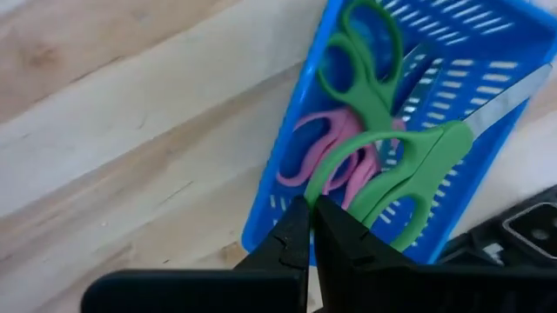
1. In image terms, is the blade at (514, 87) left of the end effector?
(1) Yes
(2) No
(2)
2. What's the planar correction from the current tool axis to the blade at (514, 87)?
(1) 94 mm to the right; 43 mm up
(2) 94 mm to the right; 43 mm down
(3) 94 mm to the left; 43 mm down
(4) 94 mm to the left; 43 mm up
(1)
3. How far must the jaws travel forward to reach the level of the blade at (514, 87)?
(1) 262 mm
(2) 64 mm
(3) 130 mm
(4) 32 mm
(4)
